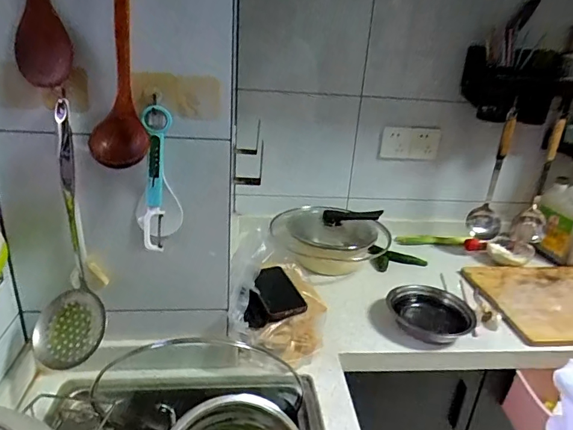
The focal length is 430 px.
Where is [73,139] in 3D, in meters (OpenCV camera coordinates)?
(-0.296, -0.105, 0.602)

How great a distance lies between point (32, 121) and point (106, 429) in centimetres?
46.5

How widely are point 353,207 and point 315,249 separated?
351 mm

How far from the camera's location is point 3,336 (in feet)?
2.203

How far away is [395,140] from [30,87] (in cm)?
93.2

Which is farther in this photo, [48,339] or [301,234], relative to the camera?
[301,234]

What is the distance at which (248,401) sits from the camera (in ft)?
1.913

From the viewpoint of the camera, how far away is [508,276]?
1158mm

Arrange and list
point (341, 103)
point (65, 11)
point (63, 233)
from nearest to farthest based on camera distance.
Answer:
point (65, 11)
point (63, 233)
point (341, 103)

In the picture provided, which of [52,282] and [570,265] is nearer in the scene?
[52,282]

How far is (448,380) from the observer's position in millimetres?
952

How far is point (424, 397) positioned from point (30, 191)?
88.7 centimetres

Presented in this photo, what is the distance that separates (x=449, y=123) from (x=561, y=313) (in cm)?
55.6

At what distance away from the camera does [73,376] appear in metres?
0.729

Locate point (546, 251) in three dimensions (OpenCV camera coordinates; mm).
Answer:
(765, 107, 1276)

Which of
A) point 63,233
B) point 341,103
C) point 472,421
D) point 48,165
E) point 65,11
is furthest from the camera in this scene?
point 341,103

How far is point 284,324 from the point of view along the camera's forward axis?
0.794 meters

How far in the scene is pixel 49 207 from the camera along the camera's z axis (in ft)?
2.188

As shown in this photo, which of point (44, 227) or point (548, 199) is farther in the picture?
point (548, 199)

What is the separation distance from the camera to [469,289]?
1.153 m

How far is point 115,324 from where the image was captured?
2.460 feet

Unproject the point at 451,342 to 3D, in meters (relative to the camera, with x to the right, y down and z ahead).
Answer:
(0.333, 0.256, 0.874)

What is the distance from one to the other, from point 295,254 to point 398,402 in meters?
0.408
